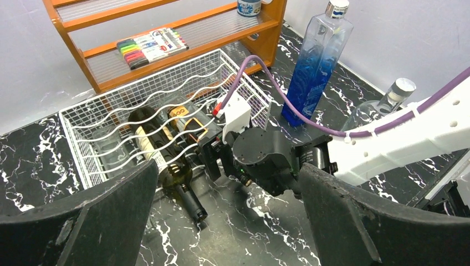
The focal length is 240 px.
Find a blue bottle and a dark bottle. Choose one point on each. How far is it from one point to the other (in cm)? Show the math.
Blue bottle: at (328, 29), depth ~ 41.2 cm
Dark bottle: at (175, 175), depth ~ 48.3 cm
Offset in the image plane ~ 38.7 cm
Depth offset = 48.3 - 41.2 = 7.1 cm
Straight-line distance = sqrt(offset in the image plane**2 + depth offset**2) = sqrt(38.7**2 + 7.1**2) = 39.3 cm
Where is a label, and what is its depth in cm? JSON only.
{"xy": [144, 143], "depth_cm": 51.1}
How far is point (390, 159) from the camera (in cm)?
26.9
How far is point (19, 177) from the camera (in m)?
0.536
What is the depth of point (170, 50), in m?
0.541
